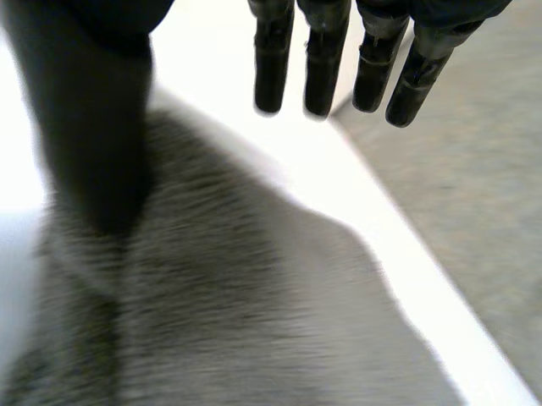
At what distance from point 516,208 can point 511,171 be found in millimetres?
69

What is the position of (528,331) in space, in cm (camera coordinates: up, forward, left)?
(-20.7, 52.1, -41.1)

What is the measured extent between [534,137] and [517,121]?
0.142 ft

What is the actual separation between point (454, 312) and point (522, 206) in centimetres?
22.9

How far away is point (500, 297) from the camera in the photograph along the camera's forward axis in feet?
1.828

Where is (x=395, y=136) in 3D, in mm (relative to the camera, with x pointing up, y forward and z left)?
(147, 768, -295)

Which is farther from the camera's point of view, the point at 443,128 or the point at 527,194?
the point at 443,128

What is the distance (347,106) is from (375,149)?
0.539ft

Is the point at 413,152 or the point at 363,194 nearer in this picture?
the point at 363,194

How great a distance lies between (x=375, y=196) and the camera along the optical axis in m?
0.628

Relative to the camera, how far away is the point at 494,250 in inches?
22.77

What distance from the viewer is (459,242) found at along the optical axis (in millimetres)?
621

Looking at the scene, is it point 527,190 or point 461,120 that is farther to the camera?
point 461,120

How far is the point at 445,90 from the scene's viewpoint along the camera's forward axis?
0.709 meters

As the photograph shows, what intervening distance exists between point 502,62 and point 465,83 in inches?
2.71

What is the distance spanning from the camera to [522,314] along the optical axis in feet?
1.743

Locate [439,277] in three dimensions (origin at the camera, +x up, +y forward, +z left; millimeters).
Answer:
(-133, 575, -297)

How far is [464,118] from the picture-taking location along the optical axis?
668 mm

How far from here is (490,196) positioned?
0.602 m

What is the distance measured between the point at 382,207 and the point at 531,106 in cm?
31.8

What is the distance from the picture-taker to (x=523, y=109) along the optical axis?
1.961ft
